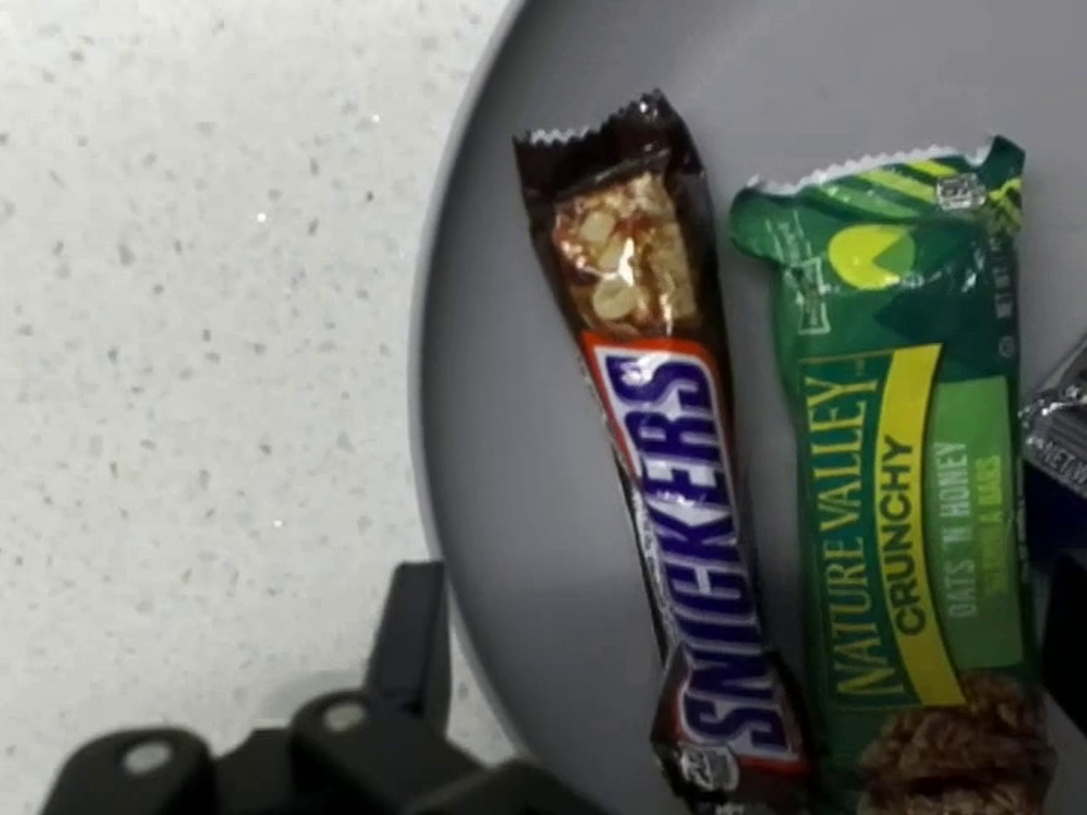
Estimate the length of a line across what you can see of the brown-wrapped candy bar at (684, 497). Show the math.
Real size ≈ 12.7 cm
Edge pixels: (600, 125), (753, 803)
Apparent size = √((753 − 600)² + (803 − 125)²) = 695 px
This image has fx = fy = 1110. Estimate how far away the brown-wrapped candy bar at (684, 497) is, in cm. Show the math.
Depth = focal length × real size / apparent size = 1110 × 12.7 / 695 = 20.3 cm
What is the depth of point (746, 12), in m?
0.207
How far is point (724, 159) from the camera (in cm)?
21.3
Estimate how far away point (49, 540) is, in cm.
23.0
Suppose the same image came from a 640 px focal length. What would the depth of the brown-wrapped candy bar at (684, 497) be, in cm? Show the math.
Depth = focal length × real size / apparent size = 640 × 12.7 / 695 = 11.7 cm
